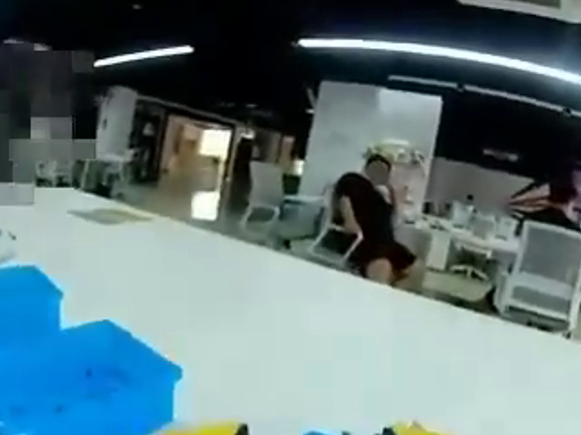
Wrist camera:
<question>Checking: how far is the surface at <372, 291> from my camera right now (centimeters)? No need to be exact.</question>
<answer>88 centimeters</answer>
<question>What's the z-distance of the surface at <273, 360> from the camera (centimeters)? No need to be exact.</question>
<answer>46 centimeters</answer>
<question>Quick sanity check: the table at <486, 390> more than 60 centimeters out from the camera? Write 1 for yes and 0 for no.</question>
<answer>0</answer>
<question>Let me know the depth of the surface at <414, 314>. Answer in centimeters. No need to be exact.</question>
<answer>75 centimeters</answer>
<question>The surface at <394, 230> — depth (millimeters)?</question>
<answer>2965 millimeters</answer>
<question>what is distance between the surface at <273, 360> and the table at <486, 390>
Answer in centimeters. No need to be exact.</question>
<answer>30 centimeters</answer>
